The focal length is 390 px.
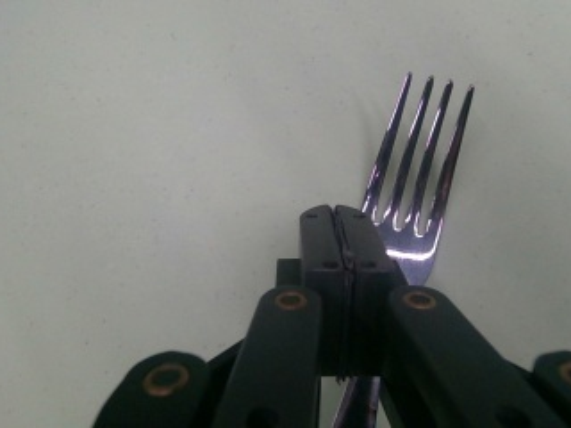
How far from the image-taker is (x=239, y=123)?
0.130 m

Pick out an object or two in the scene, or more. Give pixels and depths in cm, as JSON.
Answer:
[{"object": "fork", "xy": [411, 243], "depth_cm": 9.8}]

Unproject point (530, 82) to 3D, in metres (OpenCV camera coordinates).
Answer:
(0.078, -0.042, 0.120)

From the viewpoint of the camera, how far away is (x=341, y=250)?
0.270 feet

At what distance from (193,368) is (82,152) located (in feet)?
0.347

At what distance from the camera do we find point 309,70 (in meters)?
0.130

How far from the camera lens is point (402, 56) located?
0.127 m

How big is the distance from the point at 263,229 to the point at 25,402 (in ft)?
0.299

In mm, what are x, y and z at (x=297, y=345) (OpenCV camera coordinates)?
(2, 20, 60)

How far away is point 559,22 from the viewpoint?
4.81 inches

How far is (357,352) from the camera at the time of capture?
0.256ft

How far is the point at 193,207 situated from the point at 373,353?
75mm

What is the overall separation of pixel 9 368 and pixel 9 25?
0.124 meters

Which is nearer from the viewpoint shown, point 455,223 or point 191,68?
point 455,223

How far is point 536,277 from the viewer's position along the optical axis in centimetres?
11.0

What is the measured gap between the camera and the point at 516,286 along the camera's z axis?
110mm
